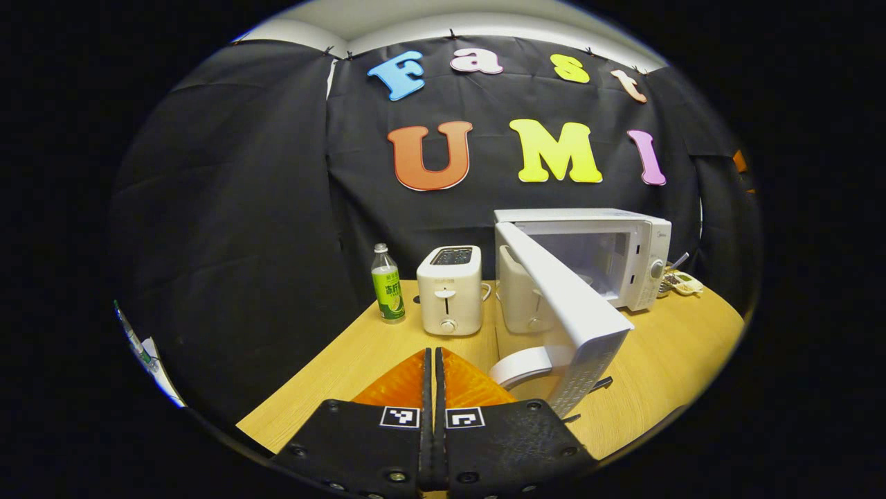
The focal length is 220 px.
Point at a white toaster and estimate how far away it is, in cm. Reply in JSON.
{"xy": [447, 274], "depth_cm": 38.4}
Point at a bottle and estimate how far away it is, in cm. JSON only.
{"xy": [385, 274], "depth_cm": 44.4}
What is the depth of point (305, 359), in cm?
61.4
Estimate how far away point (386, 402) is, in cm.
7.5
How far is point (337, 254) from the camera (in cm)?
75.7
